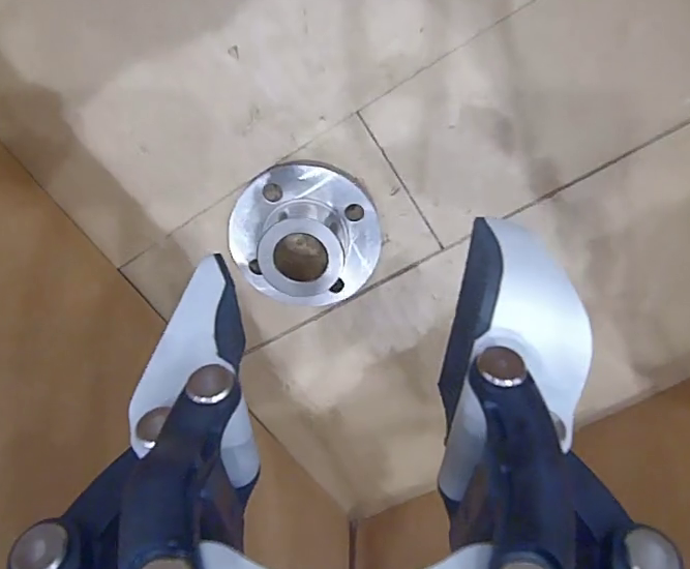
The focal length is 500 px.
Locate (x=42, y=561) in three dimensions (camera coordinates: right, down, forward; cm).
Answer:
(-4.3, 4.0, 7.5)

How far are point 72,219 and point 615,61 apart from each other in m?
0.21

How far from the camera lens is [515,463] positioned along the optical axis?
7.5cm

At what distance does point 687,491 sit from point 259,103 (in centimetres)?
21.8

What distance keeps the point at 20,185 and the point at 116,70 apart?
57 millimetres

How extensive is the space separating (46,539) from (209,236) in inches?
5.30

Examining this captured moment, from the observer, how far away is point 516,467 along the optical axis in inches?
2.94

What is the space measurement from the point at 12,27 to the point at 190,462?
0.17 meters

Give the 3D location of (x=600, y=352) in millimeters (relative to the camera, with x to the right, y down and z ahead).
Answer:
(115, 34, 222)

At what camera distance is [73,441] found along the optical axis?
0.16 metres

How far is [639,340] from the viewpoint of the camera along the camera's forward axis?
0.22 metres

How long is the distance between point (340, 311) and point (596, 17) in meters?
0.15

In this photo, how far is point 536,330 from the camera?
9.3cm

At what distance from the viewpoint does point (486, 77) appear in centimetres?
16.9

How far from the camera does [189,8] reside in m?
0.16

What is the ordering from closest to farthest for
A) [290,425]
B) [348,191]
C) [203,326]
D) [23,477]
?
[203,326] < [23,477] < [348,191] < [290,425]

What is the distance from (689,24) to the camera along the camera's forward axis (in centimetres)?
15.6

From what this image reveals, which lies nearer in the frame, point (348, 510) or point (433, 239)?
point (433, 239)

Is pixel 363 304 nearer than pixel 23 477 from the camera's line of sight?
No

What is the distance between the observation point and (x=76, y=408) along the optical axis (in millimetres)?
170

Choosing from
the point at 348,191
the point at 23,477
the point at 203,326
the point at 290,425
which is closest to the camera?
the point at 203,326

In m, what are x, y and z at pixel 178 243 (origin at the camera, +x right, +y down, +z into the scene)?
(-0.066, -0.013, 0.202)
